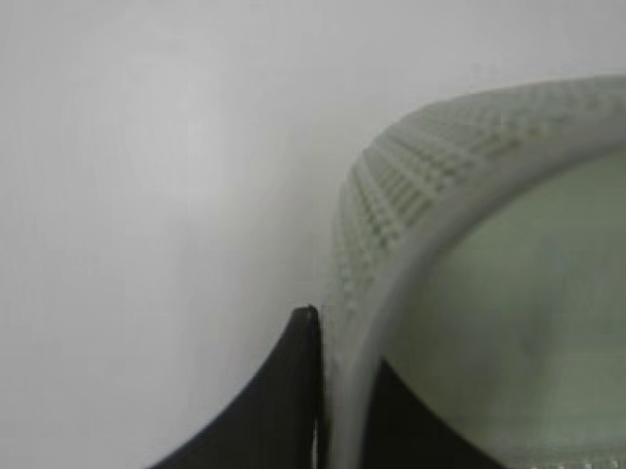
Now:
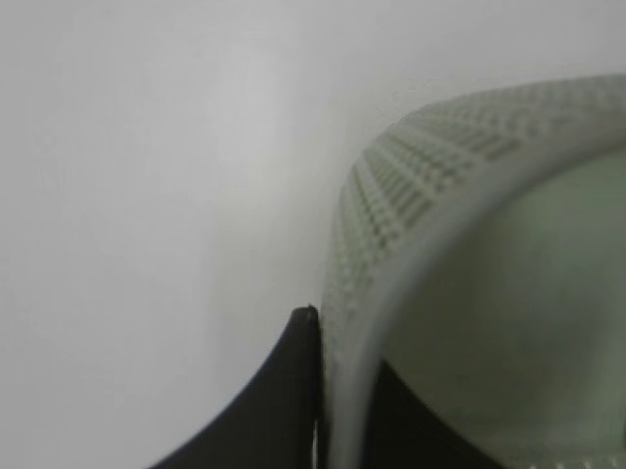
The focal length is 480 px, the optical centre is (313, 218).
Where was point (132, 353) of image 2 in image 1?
[5, 304]
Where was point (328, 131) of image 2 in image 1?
[175, 74]
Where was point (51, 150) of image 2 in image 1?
out of view
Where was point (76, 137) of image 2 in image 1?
out of view
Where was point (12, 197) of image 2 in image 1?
out of view
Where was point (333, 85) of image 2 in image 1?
[174, 32]
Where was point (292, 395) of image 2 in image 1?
on the gripper
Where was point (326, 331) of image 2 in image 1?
on the gripper
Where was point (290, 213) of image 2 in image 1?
[148, 154]
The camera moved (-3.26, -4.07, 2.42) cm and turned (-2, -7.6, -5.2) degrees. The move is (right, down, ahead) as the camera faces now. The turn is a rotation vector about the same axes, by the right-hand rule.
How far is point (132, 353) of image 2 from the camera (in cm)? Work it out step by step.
In image 1: (5, 304)
Lens distortion: small
Corrected for the turn = (5, 304) rotated by (2, 7.6, 5.2) degrees = (84, 258)
Disparity in y = 258 - 353 = -95 px
Pixels from centre = 258 - 218 = 40 px
Depth = (focal length * move down - pixels from centre * move ahead) / disparity = (480 * (-4.07) - 40 * 2.42) / (-95) = (-1953.6 - 96.8) / (-95) = -2050.4 / (-95) = 21.6 cm
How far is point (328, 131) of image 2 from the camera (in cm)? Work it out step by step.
In image 1: (175, 74)
Lens distortion: small
Corrected for the turn = (175, 74) rotated by (2, 7.6, 5.2) degrees = (255, 51)
Disparity in y = 51 - 131 = -80 px
Pixels from centre = 51 - 218 = -167 px
Depth = (focal length * move down - pixels from centre * move ahead) / disparity = (480 * (-4.07) - (-167) * 2.42) / (-80) = (-1953.6 - (-404.14)) / (-80) = -1549.46 / (-80) = 19.4 cm
